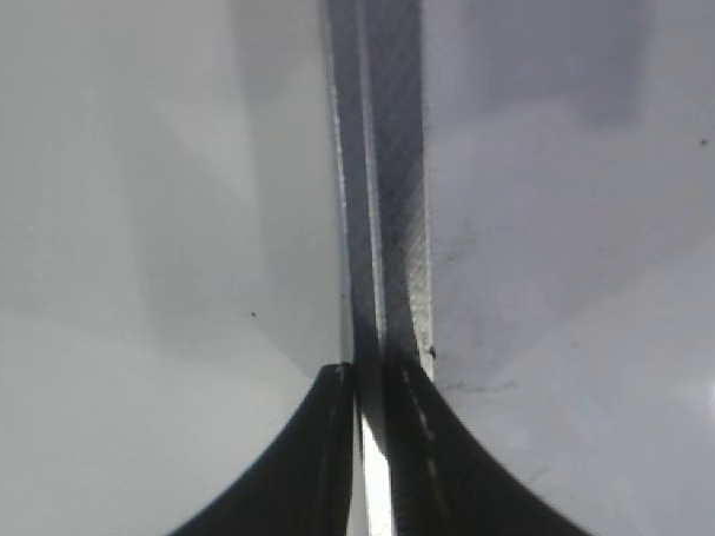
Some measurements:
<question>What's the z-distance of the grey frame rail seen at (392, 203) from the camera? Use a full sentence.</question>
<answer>The distance between the lens and the grey frame rail seen at (392, 203) is 0.110 m.</answer>
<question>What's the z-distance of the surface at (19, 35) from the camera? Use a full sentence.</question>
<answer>The distance between the lens and the surface at (19, 35) is 0.104 m.</answer>
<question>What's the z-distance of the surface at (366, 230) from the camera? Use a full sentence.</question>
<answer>The distance between the lens and the surface at (366, 230) is 0.112 m.</answer>
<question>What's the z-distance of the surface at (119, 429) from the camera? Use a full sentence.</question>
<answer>The distance between the lens and the surface at (119, 429) is 0.133 m.</answer>
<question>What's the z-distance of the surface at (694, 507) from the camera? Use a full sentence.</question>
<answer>The distance between the lens and the surface at (694, 507) is 0.144 m.</answer>
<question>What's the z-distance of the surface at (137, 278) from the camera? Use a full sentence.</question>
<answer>The distance between the lens and the surface at (137, 278) is 0.122 m.</answer>
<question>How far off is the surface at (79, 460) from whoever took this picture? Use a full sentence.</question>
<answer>Measured from the camera, the surface at (79, 460) is 0.135 m away.</answer>
